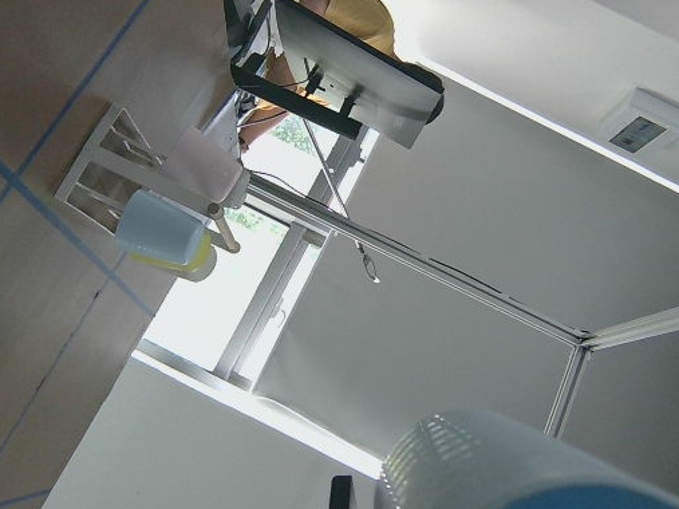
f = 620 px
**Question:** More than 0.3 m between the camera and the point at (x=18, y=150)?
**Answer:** yes

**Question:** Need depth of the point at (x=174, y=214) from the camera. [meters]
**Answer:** about 0.722 m

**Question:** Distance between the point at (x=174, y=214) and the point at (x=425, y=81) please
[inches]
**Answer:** about 19.7 in

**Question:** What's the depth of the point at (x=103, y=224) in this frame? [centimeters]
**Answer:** about 87.8 cm

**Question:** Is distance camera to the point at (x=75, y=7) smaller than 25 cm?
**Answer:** no

